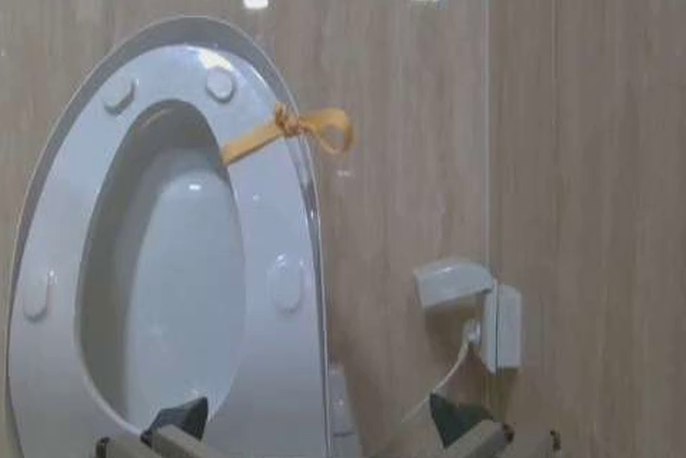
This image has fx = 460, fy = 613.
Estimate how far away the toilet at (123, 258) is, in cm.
56.1
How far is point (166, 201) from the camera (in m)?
0.617
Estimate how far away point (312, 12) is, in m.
0.848
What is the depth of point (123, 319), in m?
0.595
